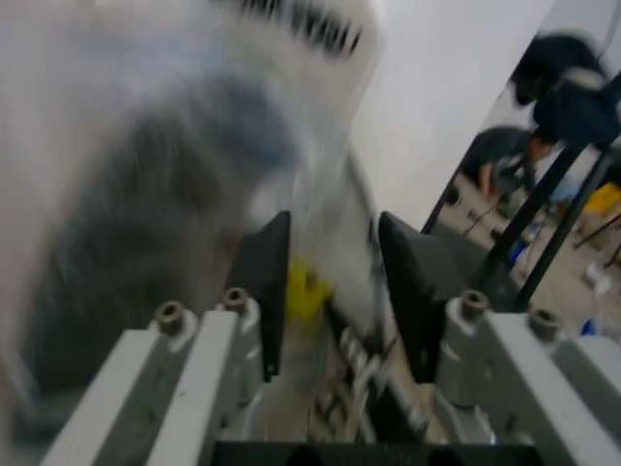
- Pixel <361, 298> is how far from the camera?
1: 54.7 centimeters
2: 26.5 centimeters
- 2
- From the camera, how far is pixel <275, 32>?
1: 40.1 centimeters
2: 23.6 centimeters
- 1
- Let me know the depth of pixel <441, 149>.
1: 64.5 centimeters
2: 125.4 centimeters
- 1
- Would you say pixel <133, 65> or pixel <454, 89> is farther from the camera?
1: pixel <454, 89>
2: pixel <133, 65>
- 1
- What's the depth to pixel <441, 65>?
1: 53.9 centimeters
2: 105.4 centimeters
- 1
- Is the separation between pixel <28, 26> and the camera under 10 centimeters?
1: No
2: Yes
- 1
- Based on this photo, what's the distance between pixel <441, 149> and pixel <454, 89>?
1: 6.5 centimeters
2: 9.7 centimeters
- 2
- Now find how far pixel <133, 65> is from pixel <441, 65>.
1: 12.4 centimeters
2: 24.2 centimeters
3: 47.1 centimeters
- 3
